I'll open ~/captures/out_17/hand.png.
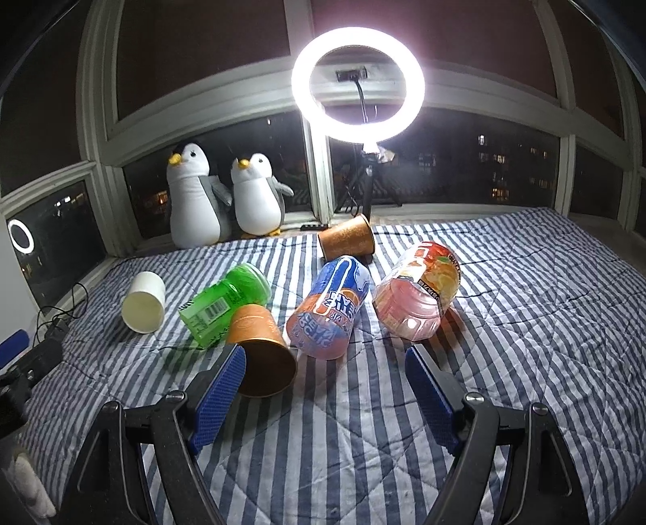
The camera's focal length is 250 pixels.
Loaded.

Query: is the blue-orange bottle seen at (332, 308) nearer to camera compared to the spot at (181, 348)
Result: Yes
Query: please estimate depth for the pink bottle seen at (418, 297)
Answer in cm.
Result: 23.8 centimetres
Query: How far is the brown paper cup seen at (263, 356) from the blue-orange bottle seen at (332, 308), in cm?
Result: 8.3 centimetres
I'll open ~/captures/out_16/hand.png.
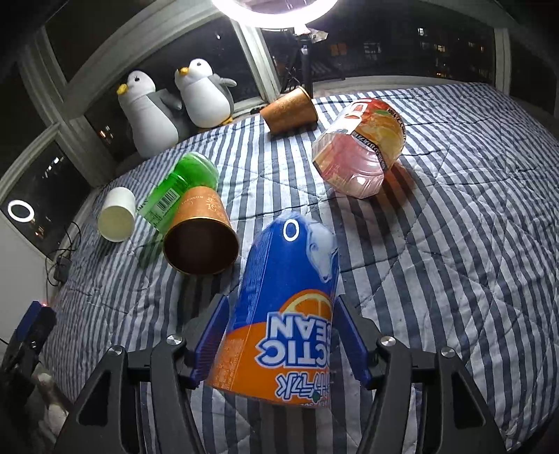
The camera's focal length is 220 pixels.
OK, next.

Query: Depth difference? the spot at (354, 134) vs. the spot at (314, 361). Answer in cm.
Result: 8.6 centimetres
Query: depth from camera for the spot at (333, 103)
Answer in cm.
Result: 38.9 centimetres
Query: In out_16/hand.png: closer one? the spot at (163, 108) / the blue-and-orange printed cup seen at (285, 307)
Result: The blue-and-orange printed cup seen at (285, 307)
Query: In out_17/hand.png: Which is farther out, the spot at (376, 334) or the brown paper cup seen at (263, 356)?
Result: The spot at (376, 334)
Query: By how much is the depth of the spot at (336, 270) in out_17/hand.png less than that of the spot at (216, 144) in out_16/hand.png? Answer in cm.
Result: 12.2 centimetres
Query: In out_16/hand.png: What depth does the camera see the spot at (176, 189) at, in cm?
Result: 25.9 centimetres
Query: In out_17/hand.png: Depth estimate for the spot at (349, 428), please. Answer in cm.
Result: 19.1 centimetres
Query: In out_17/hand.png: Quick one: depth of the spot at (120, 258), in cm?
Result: 68.6 centimetres
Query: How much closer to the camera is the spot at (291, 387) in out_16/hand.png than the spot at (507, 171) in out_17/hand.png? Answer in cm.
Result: 52.8 centimetres
